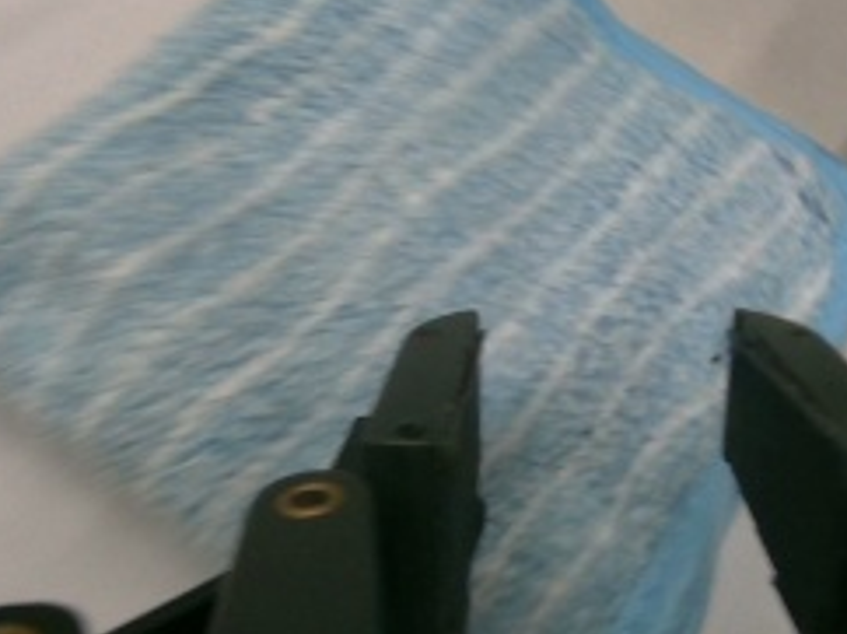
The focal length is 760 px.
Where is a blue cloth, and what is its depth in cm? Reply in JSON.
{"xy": [404, 145], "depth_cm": 17.2}
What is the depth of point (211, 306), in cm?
14.6
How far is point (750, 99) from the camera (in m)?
0.189
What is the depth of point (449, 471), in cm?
7.3
